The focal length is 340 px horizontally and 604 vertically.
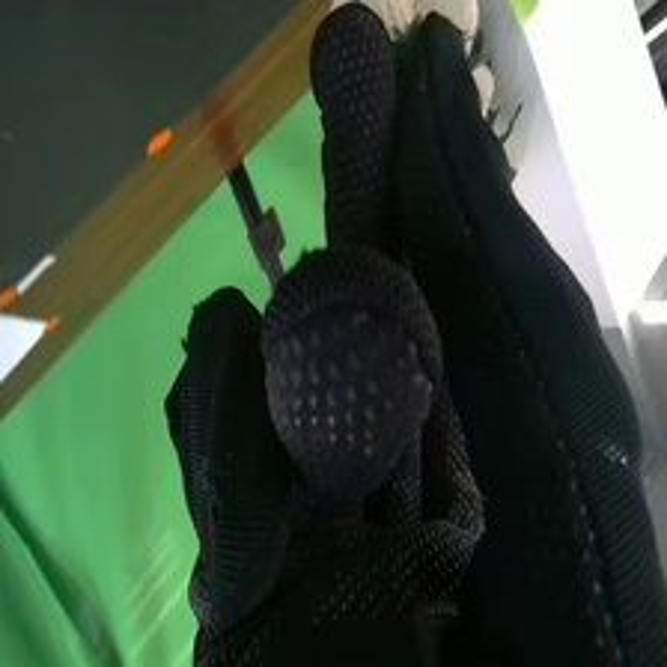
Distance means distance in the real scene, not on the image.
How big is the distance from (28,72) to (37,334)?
18.8cm

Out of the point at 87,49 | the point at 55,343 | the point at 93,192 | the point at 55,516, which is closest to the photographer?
the point at 87,49

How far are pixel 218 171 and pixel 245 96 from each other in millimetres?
77

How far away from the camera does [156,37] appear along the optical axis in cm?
18.4

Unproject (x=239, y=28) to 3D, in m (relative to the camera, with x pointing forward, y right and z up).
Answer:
(0.233, -0.067, 0.119)

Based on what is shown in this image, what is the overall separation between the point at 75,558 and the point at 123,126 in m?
1.208

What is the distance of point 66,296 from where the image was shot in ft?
0.911

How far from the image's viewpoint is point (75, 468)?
1049mm

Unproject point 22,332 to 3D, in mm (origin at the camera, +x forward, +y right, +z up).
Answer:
(260, -245, 0)

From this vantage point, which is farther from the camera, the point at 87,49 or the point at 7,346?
the point at 7,346

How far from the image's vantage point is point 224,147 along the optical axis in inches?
13.02

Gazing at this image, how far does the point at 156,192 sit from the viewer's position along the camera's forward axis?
0.285m

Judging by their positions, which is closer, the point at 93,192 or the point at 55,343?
the point at 93,192

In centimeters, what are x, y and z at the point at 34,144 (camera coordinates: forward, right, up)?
(16.9, -15.3, 5.3)

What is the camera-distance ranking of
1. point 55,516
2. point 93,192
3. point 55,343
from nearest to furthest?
1. point 93,192
2. point 55,343
3. point 55,516

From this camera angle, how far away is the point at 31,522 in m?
1.048

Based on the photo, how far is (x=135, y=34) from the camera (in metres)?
0.173

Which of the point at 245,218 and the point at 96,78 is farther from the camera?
the point at 245,218

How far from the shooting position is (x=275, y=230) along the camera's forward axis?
0.407 metres

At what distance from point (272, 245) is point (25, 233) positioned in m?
0.232

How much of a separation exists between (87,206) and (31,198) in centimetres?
4.1

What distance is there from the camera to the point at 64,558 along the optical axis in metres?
1.068
